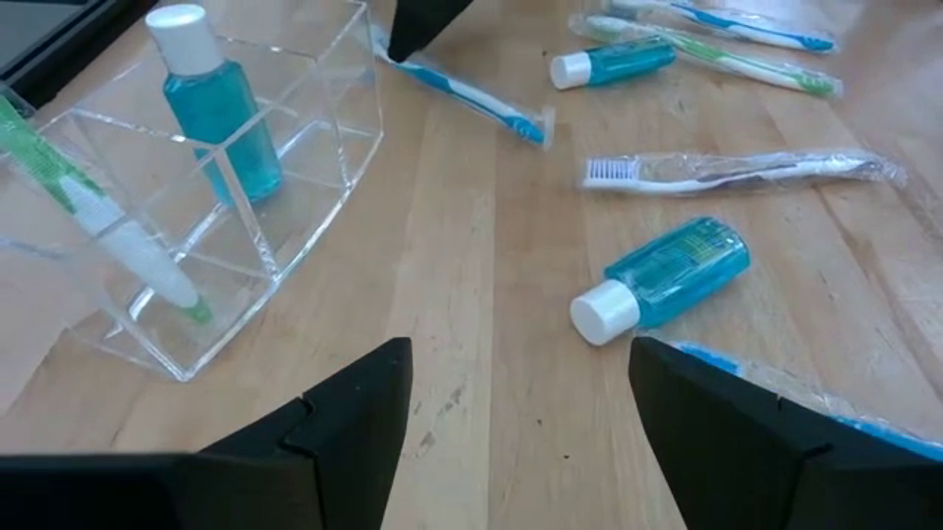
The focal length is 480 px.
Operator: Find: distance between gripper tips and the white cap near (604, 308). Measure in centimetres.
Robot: 9.7
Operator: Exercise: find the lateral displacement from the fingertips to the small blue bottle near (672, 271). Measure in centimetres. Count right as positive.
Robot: 7.7
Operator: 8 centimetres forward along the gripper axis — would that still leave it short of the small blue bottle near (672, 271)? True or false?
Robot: True.
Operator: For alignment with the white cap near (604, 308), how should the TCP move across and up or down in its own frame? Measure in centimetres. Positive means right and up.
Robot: [4.3, -2.7]
